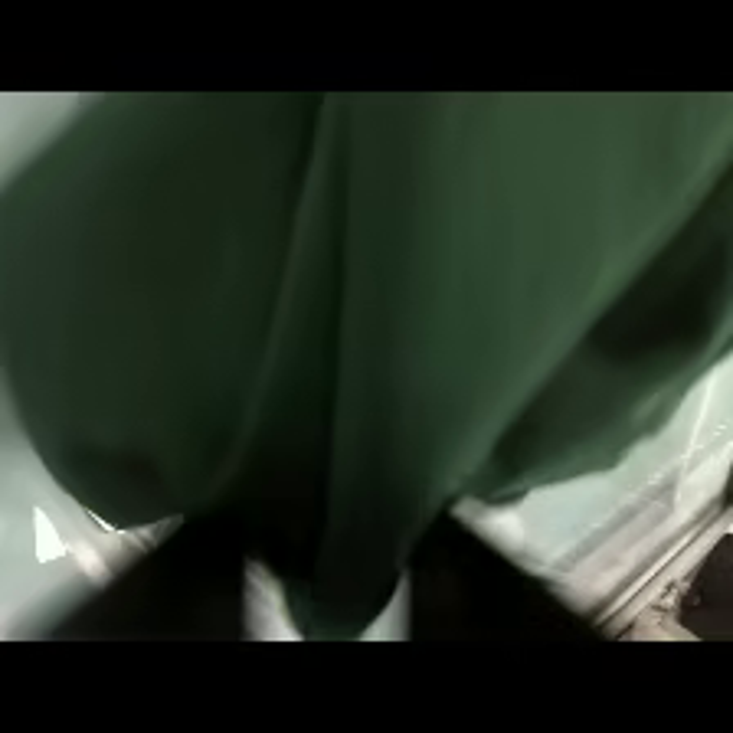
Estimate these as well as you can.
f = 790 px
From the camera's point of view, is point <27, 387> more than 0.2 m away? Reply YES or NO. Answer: NO
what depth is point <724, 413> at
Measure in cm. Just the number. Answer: 49.1
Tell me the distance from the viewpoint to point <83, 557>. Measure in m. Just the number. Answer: 0.176
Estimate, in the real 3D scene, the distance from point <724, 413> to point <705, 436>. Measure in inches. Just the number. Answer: 1.0
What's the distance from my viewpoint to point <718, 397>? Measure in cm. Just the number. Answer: 46.9
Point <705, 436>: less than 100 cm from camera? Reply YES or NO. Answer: YES
